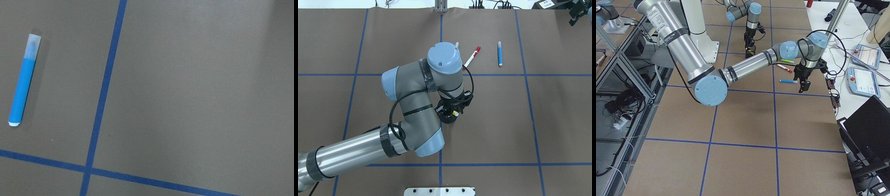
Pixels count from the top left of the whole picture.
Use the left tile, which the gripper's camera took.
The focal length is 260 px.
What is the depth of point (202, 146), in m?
0.386
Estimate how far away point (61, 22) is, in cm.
37.2
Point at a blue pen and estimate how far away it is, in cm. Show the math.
Position in the image: (24, 82)
Endpoints: (13, 126), (35, 35)
Size in pixels = √((35 − 13)² + (126 − 35)²) = 94 px
Real size ≈ 13.2 cm
Depth = focal length × real size / size in pixels = 260 × 13.2 / 94 = 36.5 cm
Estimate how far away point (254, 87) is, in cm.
38.4
